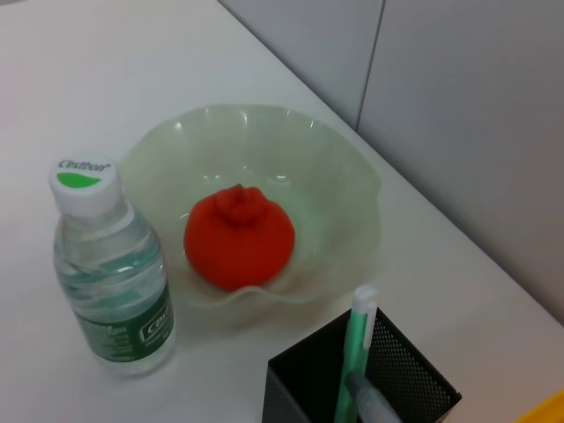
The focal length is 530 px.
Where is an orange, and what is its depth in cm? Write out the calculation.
Pixel: (238, 236)
Edges: (189, 263), (286, 215)
Size in the image = √((286 - 189)² + (263 - 215)²) = 108 px
Physical size ≈ 8.3 cm
Distance = focal length × physical size / size in the image = 530 × 8.3 / 108 = 40.7 cm
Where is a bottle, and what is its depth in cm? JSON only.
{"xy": [110, 265], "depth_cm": 28.8}
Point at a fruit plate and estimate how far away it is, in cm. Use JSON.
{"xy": [340, 176], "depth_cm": 47.5}
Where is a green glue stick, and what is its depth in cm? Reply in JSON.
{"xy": [355, 352], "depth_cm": 30.2}
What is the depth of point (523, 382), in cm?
39.7
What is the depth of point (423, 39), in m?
0.449
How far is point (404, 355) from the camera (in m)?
0.296
